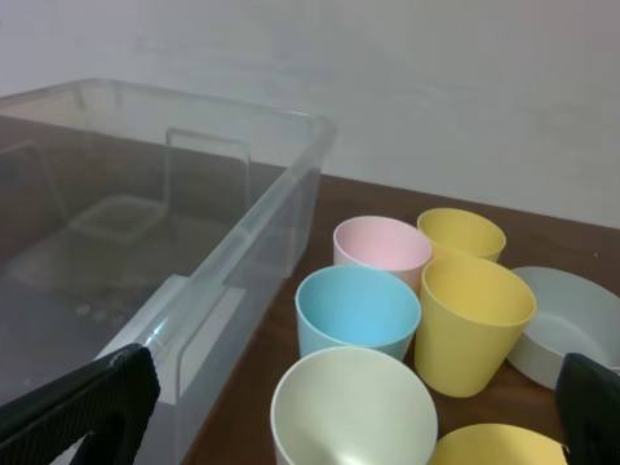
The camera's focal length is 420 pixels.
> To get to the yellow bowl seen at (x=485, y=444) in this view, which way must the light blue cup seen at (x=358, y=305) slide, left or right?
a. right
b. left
a
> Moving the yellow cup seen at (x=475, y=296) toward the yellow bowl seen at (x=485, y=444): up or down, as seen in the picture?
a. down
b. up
a
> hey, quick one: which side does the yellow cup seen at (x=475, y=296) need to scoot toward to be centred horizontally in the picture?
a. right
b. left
b
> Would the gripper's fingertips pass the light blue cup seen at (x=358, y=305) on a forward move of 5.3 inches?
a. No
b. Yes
a
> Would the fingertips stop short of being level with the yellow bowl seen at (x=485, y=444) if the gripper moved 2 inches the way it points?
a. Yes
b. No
a
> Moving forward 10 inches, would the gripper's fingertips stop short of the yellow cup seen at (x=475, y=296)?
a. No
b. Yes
a
